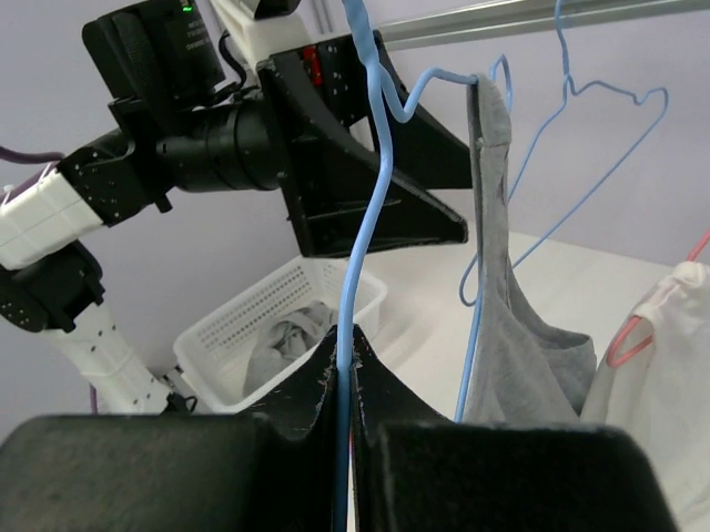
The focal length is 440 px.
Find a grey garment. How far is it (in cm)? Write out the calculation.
Location: (300, 331)
Opposite edges: (247, 368), (328, 308)
Span in pixels = √((328 − 247)² + (368 − 308)²) = 101 px
Real span ≈ 18.3 cm
Distance = focal length × real span ÷ span in pixels = 440 × 18.3 ÷ 101 = 79.7 cm
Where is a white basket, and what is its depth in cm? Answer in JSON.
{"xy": [213, 351], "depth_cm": 84.8}
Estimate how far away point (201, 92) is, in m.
0.26
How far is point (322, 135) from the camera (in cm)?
19.9
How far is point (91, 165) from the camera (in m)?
0.29
